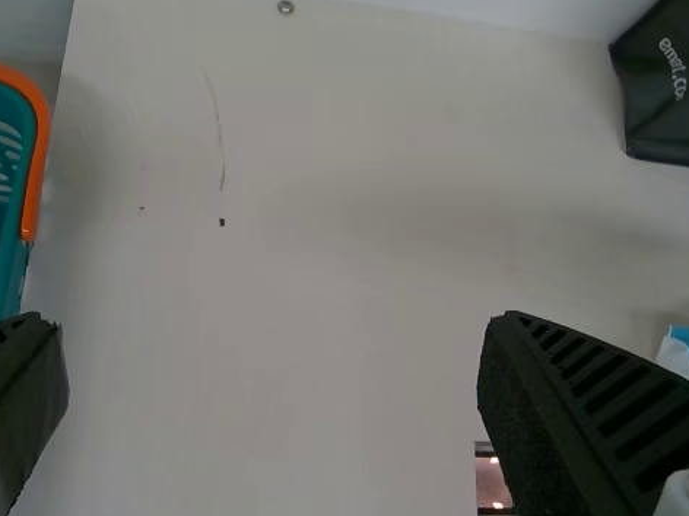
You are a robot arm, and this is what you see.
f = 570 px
Q1. What is the distance between the camera and point (396, 152)?
A1. Around 471 mm

Q2. Along the viewing direction, how far away is point (79, 277)?
A2. Around 377 mm

Q3. Give me the range from the camera to point (155, 212).
A3. Around 405 mm

